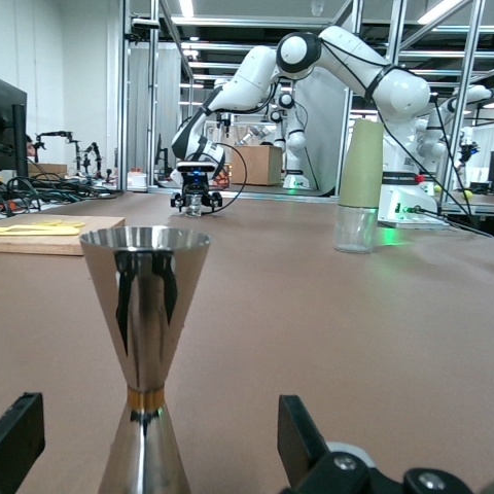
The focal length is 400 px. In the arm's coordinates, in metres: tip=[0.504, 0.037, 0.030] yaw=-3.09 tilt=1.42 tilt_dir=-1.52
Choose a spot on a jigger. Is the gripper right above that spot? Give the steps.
Jigger: at (144, 270)
Spot straight below the gripper: (162, 406)
Offset right in the image ≈ -0.005 m
Offset up in the image ≈ -0.022 m (measured parallel to the ground, though from here the point appears above the landing spot)
Image right, in the arm's axes = (cos(yaw), sin(yaw)) = (cos(-3.09), sin(-3.09)) = (-0.999, -0.052)
Image up, in the arm's axes = (-sin(yaw), cos(yaw)) = (0.052, -0.999)
Move = offset right × image right + offset up × image up = -0.005 × (-0.999, -0.052) + (-0.022) × (0.052, -0.999) = (0.004, 0.022) m
New position = tip + move = (0.504, 0.037) + (0.004, 0.022) = (0.508, 0.059) m
Distance to move = √(0.004² + 0.022²) = 0.022 m
Lined up (within 0.02 m)? 0.022 ≥ 0.02, so no
